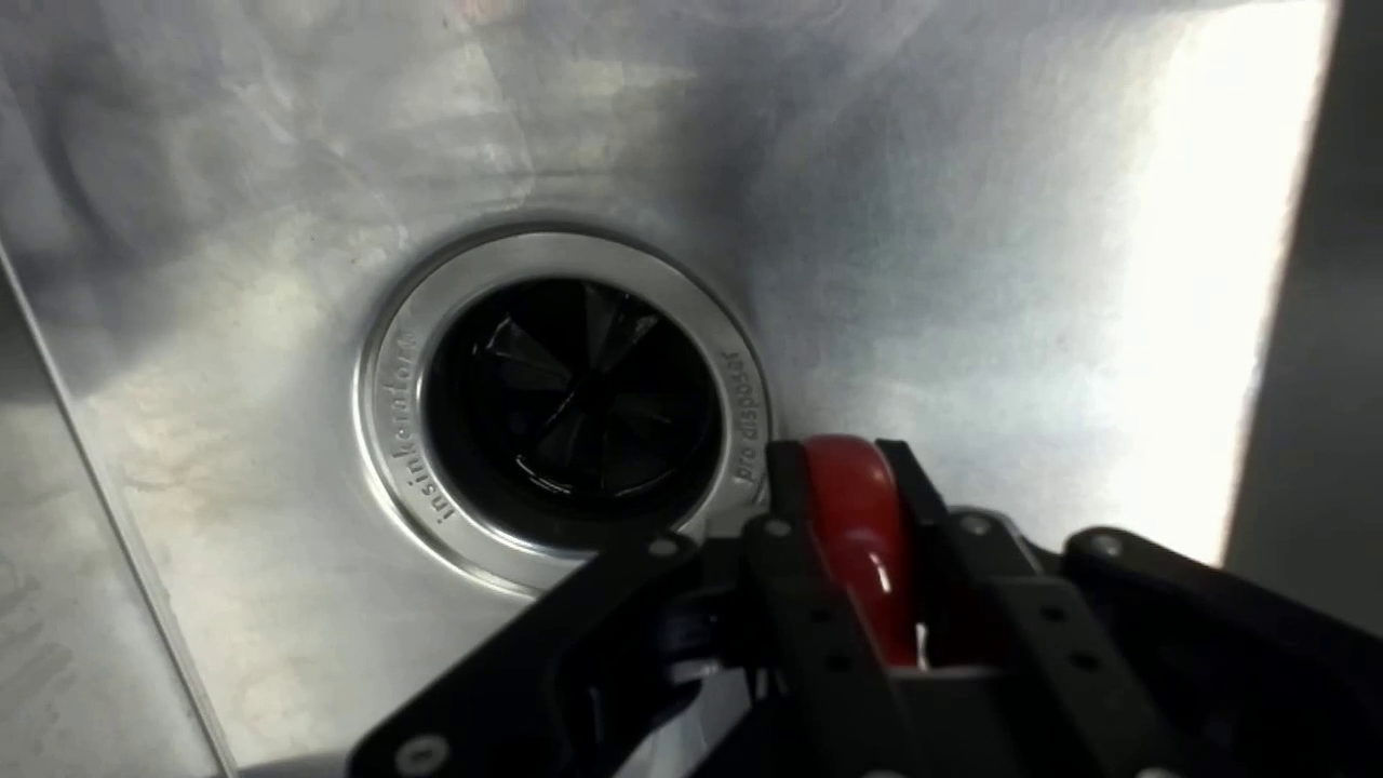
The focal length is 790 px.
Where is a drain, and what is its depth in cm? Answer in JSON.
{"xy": [564, 403], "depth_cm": 25.2}
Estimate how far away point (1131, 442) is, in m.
0.212
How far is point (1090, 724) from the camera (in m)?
0.077
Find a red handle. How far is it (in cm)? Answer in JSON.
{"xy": [857, 522], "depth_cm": 13.7}
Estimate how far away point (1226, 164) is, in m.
0.183
